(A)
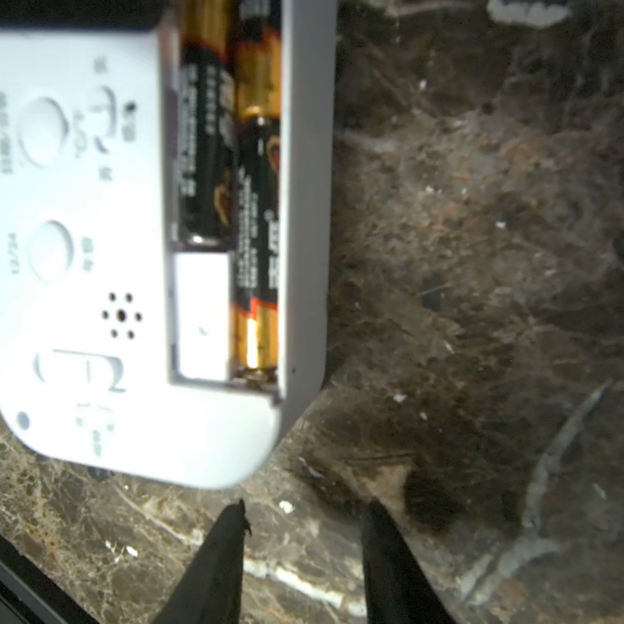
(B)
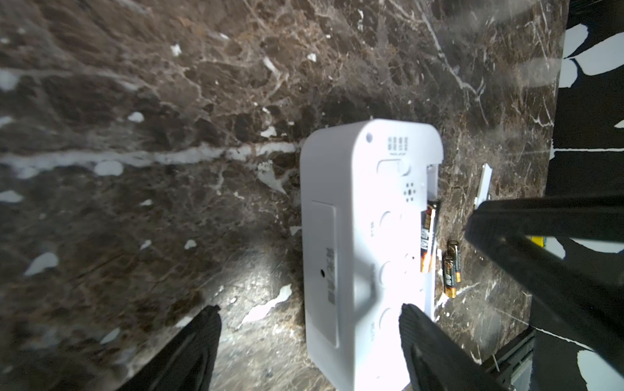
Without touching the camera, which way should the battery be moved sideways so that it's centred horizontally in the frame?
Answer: left
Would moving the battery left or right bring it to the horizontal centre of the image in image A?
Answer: right
